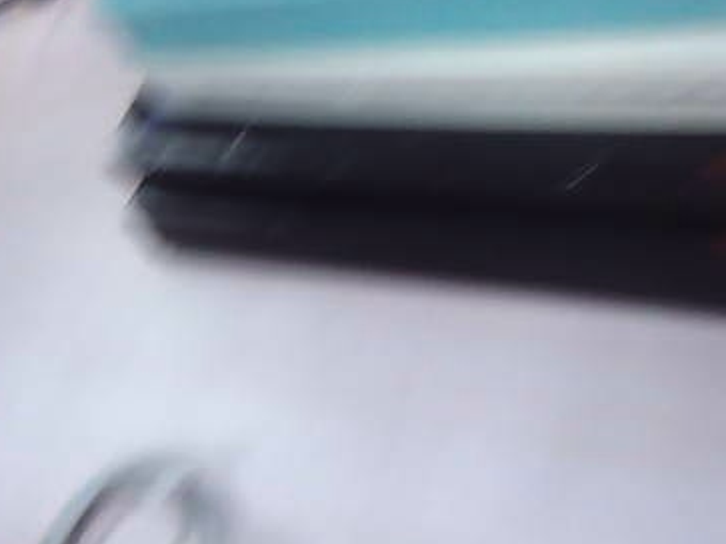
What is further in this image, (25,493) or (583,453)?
(25,493)

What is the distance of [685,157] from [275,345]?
0.158m

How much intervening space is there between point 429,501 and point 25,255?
0.235 m

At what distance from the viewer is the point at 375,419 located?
0.301 meters

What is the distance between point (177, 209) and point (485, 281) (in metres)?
0.123

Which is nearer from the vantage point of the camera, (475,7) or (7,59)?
(475,7)

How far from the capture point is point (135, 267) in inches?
15.19

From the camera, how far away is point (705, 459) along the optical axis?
0.252 meters

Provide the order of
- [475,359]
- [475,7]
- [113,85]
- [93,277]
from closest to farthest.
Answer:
[475,7] < [475,359] < [93,277] < [113,85]

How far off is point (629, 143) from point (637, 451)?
8.9cm

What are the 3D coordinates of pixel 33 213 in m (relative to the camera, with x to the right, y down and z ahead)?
(-0.152, -0.027, 0.432)

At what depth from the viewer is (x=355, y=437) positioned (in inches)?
11.82

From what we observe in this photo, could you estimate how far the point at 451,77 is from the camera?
0.278 m

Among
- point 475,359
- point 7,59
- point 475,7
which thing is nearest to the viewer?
point 475,7

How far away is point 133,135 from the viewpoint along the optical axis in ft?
1.159

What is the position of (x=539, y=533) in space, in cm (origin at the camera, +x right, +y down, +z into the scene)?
(5.1, 7.6, 25.9)

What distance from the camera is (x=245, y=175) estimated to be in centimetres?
32.5

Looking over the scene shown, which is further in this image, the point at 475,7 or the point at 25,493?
the point at 25,493

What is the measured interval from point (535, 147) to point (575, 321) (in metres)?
0.058

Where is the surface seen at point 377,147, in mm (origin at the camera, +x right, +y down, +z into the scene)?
(5, -41, 301)

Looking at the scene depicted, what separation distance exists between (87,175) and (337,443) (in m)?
0.203

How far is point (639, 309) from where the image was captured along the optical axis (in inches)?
11.21

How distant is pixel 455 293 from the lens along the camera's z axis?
0.316m
